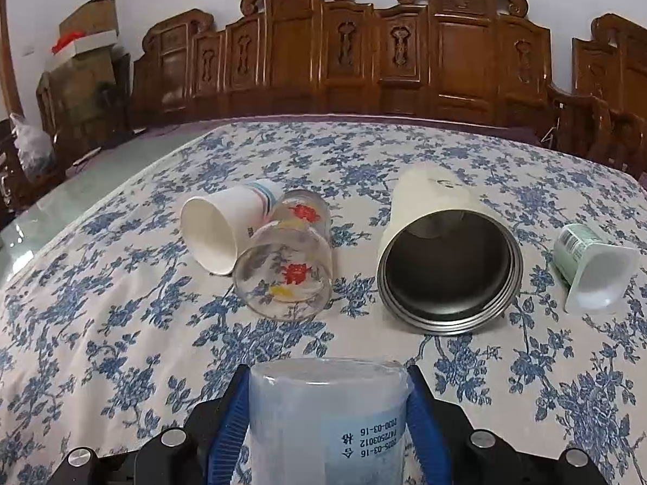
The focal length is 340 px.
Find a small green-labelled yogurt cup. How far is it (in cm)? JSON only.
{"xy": [593, 267], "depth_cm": 19.5}
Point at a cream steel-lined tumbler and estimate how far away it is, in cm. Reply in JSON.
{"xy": [444, 256], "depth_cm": 21.9}
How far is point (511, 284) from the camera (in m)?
0.19
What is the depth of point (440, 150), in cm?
49.2
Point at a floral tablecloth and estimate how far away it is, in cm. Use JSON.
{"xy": [113, 359], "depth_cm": 21.4}
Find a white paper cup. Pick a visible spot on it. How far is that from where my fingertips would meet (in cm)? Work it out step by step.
Where the fingertips would meet: at (330, 382), depth: about 12.9 cm
White paper cup: at (222, 229), depth: about 25.9 cm
Ahead = object depth - fingertip depth = 25.9 - 12.9 = 13.0 cm
Right of the fingertips: about -8.7 cm
Down from the fingertips: about -8.6 cm
Total distance = sqrt(ahead^2 + right^2 + down^2) = sqrt(13.0^2 + (-8.7)^2 + (-8.6)^2) = 17.9 cm
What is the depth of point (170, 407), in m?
0.18
